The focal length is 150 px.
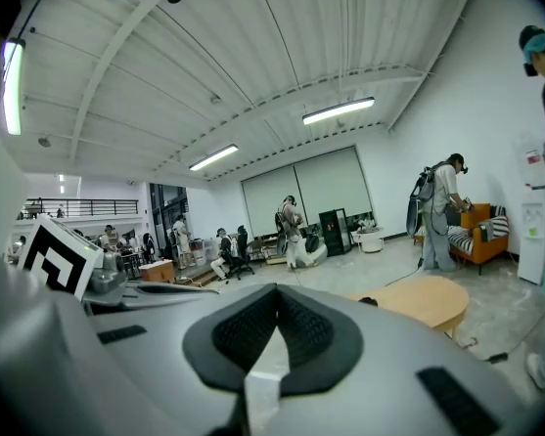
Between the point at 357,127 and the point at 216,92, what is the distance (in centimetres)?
311.0

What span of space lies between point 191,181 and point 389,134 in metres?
5.277

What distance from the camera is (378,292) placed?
2.559 feet

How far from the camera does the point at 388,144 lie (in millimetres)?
2695

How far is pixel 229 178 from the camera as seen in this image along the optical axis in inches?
167.48

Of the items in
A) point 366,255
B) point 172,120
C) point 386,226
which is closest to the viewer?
point 172,120

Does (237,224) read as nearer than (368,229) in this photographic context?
No

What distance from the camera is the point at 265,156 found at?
3.702m

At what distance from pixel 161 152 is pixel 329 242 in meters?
3.800

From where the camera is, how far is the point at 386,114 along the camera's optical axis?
7.547ft

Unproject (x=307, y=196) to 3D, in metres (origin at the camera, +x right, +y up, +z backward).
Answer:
(0.893, 0.562, -3.673)

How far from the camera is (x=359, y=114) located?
232.8cm

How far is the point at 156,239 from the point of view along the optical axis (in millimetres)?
6162

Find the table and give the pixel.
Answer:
(426,303)

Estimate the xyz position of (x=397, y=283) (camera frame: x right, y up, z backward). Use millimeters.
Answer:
(1468, -785, -1336)

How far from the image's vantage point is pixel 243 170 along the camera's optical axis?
4.074 m

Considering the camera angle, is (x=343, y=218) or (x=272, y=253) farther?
(x=272, y=253)

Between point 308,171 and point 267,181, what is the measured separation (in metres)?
1.150

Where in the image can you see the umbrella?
[368, 303]
